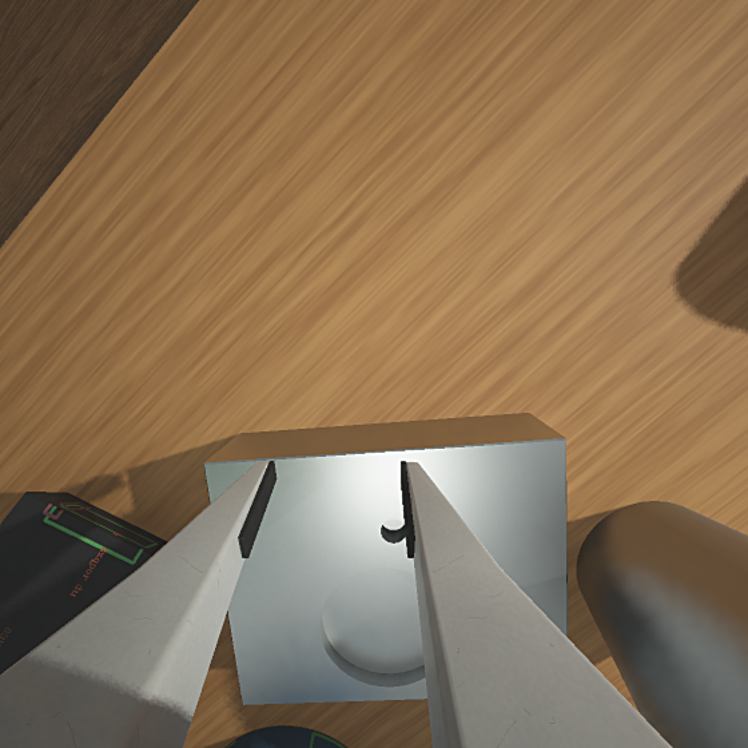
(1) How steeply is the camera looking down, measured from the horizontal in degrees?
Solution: 81
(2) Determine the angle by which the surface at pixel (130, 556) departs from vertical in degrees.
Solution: 60
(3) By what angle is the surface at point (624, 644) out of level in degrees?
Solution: 82
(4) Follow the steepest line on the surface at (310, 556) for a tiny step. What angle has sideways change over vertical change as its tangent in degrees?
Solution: 90
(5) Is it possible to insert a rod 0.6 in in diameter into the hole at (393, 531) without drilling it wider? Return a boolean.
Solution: False
